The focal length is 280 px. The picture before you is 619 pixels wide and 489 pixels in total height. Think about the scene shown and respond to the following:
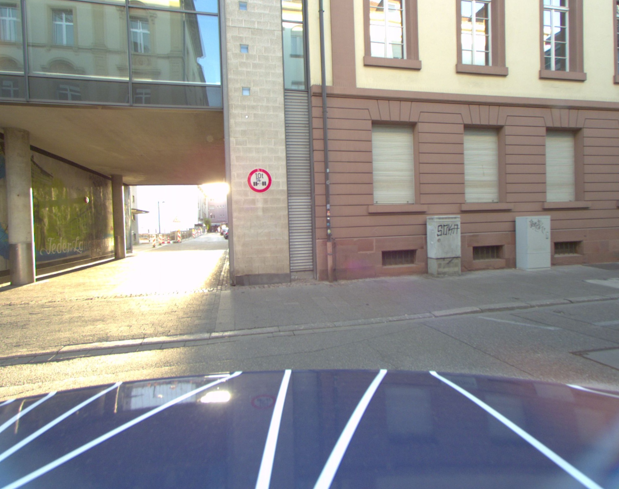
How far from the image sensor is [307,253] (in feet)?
23.4

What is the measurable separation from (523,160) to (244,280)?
8340 millimetres

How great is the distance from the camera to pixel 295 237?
693 centimetres

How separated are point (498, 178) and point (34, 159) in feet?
47.2

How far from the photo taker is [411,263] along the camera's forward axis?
306 inches

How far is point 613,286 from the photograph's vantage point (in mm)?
7002

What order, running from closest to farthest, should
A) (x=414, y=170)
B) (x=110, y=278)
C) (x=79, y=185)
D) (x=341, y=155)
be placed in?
(x=341, y=155), (x=414, y=170), (x=110, y=278), (x=79, y=185)

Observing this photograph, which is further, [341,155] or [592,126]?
[592,126]

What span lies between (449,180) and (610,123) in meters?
5.83

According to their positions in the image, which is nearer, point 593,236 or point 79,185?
point 593,236

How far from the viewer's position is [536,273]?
8.09 metres

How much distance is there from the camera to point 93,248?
39.7 ft

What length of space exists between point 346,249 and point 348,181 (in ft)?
5.49

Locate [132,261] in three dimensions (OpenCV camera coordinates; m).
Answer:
(-8.68, 0.83, 13.16)

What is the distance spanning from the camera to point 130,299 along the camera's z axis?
6.08 m

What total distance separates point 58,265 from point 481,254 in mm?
13998

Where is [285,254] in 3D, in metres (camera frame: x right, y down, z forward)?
(-0.60, 0.22, 6.70)

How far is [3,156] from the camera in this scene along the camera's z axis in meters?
6.68

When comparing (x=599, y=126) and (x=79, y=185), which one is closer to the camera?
(x=599, y=126)

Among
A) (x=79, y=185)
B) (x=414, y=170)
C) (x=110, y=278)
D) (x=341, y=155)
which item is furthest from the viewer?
(x=79, y=185)

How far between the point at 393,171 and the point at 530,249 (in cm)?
420

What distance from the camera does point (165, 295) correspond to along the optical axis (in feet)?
20.8

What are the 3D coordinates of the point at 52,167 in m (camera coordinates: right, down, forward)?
(-9.27, -2.77, 9.31)
